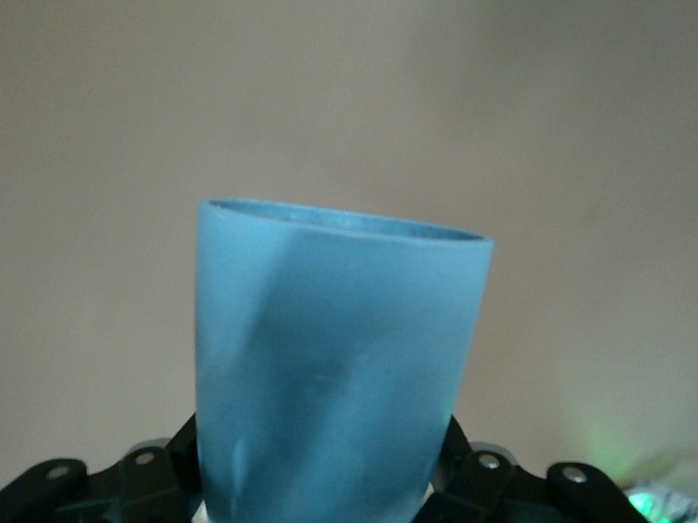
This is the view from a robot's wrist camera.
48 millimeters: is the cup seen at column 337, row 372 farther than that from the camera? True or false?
true
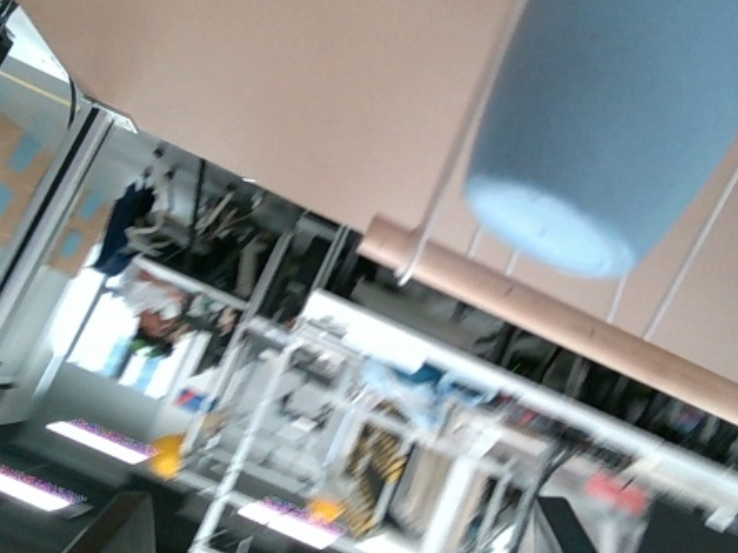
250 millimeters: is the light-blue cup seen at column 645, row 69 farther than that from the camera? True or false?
false
